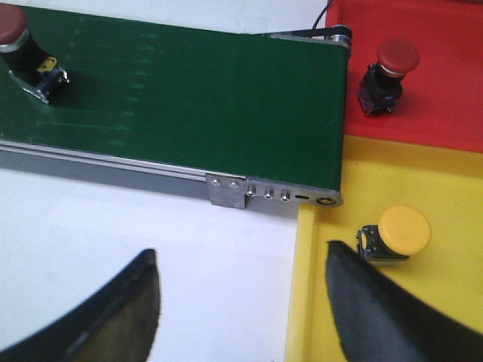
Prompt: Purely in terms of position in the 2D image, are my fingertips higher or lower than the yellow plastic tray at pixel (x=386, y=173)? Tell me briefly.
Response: The fingertips are lower in the 2D image.

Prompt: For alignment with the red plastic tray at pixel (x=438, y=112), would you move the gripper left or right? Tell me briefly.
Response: Right, no doubt.

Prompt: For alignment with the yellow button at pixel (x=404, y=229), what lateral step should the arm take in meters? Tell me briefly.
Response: Maybe 0.118 m to the right.

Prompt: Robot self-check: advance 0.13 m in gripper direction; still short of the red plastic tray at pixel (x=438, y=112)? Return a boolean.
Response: True

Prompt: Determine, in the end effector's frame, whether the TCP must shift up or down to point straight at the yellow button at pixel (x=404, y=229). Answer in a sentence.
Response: In the tool frame, pointing straight at the yellow button at pixel (x=404, y=229) requires the gripper to move down.

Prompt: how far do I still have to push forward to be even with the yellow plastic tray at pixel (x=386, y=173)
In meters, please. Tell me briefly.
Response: 0.257 m along the approach axis.

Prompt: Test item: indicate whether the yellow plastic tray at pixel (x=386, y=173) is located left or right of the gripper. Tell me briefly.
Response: Looks like right.

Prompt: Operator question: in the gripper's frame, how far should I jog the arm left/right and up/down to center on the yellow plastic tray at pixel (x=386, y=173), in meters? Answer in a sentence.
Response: Move the gripper 0.145 m to the right and 0.063 m down.

